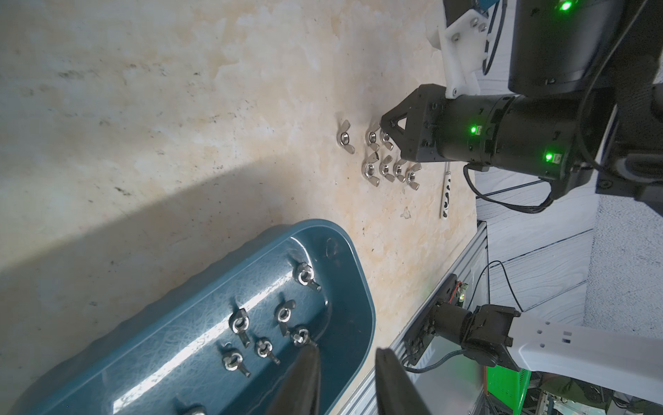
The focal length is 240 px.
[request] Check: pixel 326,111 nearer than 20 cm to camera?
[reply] no
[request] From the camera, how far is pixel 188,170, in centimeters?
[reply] Depth: 18.2 cm.
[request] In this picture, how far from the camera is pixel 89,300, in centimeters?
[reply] Close to 15.2 cm.
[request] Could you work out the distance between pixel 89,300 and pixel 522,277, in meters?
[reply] My estimate is 0.857 m.
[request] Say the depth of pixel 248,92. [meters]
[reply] It's about 0.207 m away.
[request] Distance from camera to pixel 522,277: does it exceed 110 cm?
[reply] no
